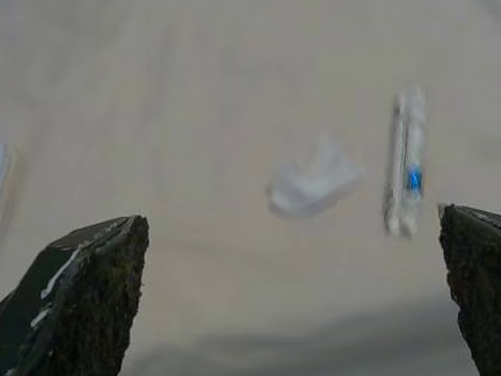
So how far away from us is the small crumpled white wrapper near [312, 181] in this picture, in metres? 0.430
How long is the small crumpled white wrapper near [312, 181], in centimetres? 8.4
